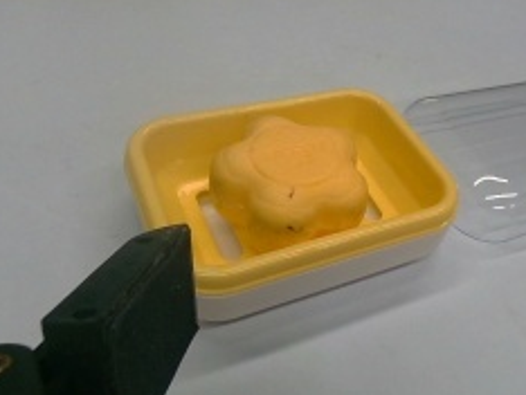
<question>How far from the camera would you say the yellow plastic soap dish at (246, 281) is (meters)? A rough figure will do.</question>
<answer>The camera is 0.17 m from the yellow plastic soap dish at (246, 281).</answer>
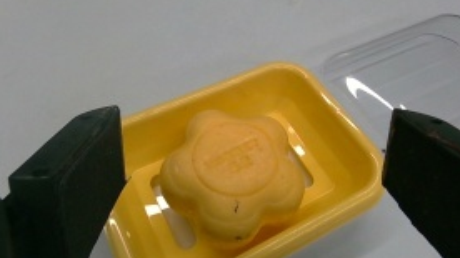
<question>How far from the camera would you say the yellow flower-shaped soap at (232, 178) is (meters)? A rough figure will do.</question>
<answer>The camera is 0.15 m from the yellow flower-shaped soap at (232, 178).</answer>
